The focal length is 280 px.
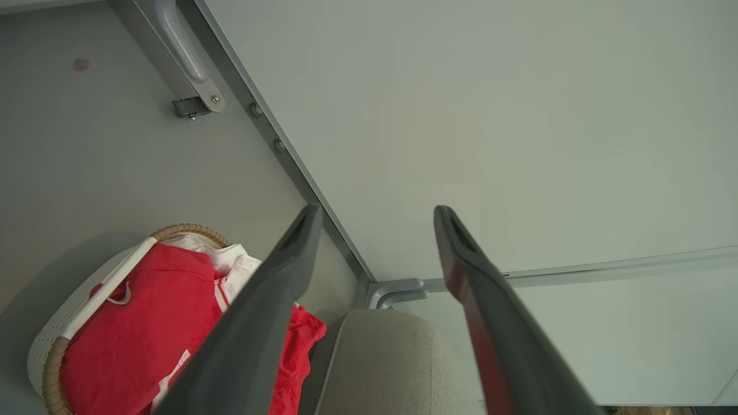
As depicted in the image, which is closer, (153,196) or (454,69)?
(153,196)

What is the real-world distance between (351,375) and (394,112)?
543 millimetres

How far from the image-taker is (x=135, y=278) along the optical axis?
0.27 meters

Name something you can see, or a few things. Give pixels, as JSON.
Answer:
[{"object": "white basket", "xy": [57, 321]}]

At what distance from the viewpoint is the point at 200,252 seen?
34.2 centimetres

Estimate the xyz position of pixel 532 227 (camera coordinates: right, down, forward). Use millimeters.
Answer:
(405, 75, 693)

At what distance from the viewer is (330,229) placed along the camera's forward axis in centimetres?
91.1

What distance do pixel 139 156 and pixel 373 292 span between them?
0.75 metres

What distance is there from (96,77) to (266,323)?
55.6 centimetres

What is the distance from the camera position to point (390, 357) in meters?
0.56

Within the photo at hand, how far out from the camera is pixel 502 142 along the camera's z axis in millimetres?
571

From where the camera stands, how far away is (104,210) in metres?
0.38

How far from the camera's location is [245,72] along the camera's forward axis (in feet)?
1.93

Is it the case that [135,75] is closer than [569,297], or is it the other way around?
[135,75]

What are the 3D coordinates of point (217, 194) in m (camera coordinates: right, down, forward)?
(-0.304, -0.005, 0.556)

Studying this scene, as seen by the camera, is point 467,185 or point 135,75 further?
point 467,185

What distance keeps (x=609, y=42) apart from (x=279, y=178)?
2.342ft

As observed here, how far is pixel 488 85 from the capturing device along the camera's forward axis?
50.8 cm
